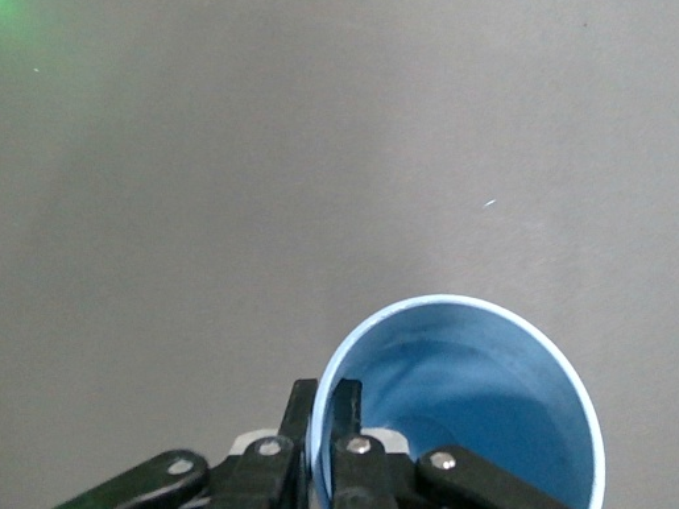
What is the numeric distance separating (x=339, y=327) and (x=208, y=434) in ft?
0.298

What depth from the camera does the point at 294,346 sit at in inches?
11.69

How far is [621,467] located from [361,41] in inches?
13.16

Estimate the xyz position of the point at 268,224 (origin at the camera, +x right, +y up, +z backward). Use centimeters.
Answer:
(-4.5, 1.9, -33.0)

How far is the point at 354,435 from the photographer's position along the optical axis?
0.123m

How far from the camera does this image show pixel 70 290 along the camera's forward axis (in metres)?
0.315

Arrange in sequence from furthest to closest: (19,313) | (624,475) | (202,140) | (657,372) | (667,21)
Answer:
(667,21) > (202,140) > (19,313) > (657,372) > (624,475)

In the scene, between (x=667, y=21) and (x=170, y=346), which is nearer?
(x=170, y=346)

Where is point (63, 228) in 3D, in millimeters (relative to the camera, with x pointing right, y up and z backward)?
(-176, 17, -333)

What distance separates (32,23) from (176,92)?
146 mm

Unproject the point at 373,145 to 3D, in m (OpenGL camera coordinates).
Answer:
(0.024, 0.076, -0.352)

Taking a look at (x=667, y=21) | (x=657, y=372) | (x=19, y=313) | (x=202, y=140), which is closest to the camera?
(x=657, y=372)

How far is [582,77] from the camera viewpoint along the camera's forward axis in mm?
373

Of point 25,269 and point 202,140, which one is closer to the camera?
point 25,269

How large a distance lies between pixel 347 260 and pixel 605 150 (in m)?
0.198

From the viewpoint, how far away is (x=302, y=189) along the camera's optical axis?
340 mm

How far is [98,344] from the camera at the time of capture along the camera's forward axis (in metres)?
0.301

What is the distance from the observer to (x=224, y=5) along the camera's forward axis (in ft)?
1.357

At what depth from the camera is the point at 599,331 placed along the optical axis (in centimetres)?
29.4

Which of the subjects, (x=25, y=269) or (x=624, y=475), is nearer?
(x=624, y=475)

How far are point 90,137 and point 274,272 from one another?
0.560 ft

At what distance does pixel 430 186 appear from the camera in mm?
338

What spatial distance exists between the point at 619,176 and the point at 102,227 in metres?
0.344
